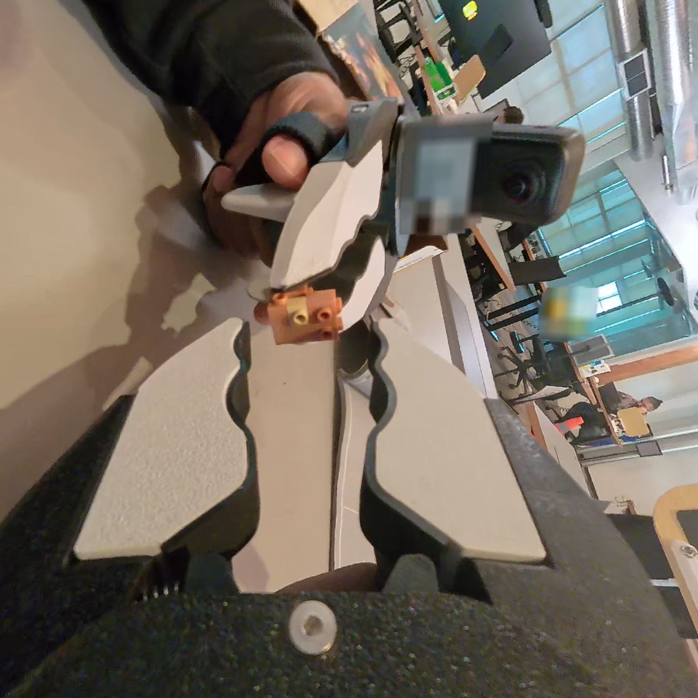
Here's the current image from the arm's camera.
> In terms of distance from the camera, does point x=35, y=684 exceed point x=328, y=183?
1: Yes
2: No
2
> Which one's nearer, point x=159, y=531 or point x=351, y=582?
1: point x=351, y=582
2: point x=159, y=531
2
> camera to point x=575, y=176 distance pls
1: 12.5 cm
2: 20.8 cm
2
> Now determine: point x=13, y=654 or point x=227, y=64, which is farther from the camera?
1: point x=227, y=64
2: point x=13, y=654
1
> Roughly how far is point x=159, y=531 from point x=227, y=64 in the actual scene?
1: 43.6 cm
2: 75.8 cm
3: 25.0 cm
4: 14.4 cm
3
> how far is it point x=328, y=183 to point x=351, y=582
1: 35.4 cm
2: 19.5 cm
2
